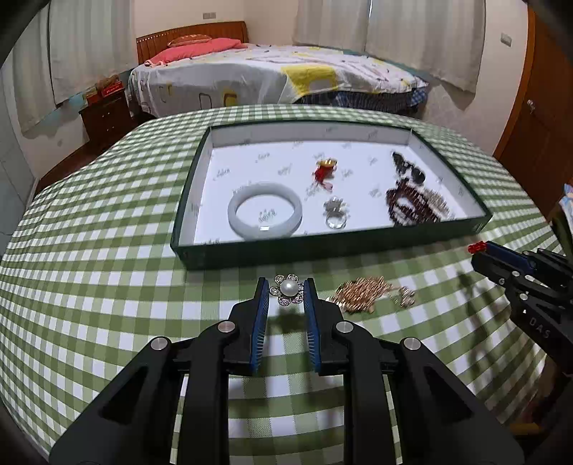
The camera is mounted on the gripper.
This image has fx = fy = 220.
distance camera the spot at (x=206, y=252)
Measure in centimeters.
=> 14.7
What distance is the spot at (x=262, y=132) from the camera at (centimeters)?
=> 29.0
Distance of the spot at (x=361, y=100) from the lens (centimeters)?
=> 73.6
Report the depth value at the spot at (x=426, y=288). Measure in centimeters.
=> 15.9
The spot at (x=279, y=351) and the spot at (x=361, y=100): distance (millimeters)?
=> 906
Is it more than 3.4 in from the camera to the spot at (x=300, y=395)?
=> yep
